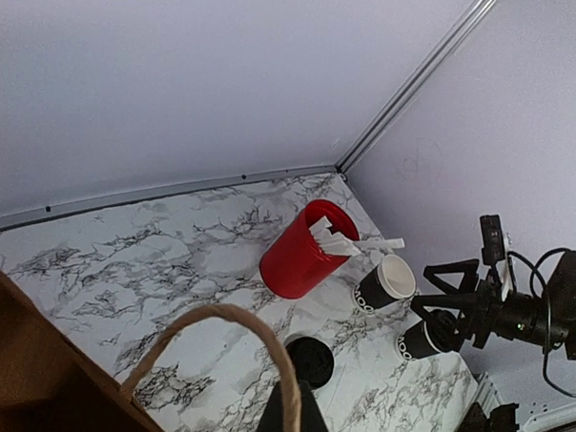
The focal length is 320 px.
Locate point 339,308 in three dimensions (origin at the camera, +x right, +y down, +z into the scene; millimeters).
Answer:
(98, 177, 596)

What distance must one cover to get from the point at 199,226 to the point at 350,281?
32.5 cm

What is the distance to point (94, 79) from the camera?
0.328 m

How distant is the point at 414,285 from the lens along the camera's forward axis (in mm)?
574

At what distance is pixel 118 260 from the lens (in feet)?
1.452

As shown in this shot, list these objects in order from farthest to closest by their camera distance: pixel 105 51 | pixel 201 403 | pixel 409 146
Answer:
pixel 409 146
pixel 201 403
pixel 105 51

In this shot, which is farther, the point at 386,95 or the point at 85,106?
the point at 386,95

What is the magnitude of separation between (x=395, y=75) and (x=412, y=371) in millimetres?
659

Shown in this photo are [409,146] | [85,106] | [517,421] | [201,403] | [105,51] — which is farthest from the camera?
[409,146]

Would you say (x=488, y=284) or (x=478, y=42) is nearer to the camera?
(x=488, y=284)

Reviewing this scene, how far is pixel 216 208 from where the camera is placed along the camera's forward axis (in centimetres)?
60.1

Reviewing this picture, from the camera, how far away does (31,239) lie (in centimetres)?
38.1

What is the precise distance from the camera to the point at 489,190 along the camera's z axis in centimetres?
65.1

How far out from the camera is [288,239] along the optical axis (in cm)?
49.7

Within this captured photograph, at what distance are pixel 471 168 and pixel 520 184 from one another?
12.6 cm

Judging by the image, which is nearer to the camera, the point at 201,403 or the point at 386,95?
the point at 201,403

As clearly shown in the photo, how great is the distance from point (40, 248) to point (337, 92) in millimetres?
611

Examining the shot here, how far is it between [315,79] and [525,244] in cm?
59.0

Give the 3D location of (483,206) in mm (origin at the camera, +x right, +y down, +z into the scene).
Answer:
(463, -25, 670)

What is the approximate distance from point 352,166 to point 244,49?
57.0cm

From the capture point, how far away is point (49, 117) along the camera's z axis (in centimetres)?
32.5

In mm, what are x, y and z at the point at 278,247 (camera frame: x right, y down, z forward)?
(-15, 51, 521)

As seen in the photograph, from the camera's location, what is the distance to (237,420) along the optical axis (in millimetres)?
384
